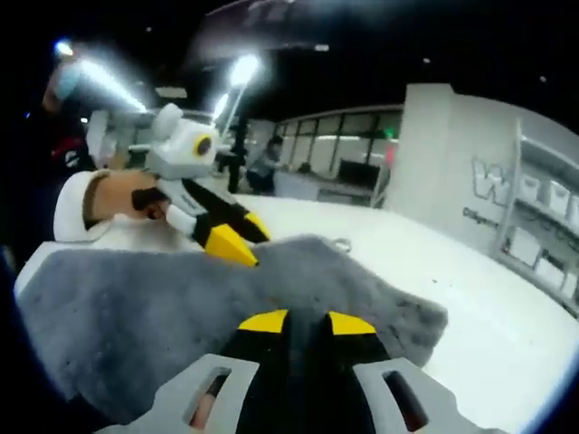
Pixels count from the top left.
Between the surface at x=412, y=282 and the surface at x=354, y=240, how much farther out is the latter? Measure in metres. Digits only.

0.134

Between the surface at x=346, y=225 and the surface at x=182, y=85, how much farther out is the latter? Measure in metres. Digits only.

2.304

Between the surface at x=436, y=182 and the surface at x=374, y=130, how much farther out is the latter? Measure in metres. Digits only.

1.268

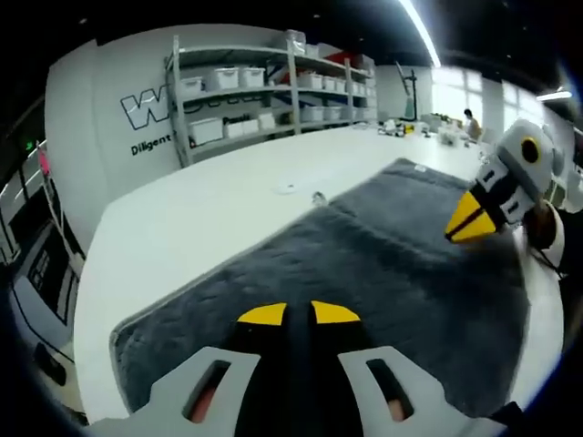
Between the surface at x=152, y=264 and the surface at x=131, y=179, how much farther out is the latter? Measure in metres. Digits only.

1.684

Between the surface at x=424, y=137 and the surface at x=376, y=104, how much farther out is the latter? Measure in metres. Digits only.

3.247

